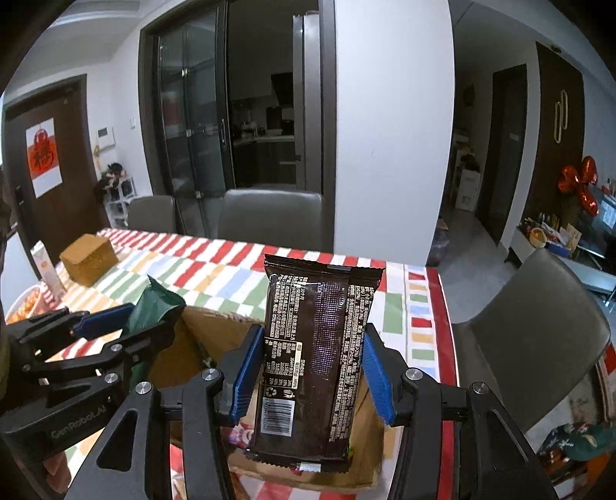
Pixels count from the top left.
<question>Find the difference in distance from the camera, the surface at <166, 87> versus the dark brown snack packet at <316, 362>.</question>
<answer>It's 1.080 m deeper.</answer>
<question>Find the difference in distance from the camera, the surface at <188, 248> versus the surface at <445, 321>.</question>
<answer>It's 0.241 m deeper.</answer>
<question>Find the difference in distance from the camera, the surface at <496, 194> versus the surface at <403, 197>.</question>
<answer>It's 0.983 m deeper.</answer>
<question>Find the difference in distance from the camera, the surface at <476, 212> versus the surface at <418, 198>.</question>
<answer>It's 1.547 m deeper.</answer>
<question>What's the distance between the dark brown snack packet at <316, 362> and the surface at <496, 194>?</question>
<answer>Close to 3.194 m.</answer>
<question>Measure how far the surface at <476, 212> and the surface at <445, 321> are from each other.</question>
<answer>About 3.213 m, straight-line.</answer>
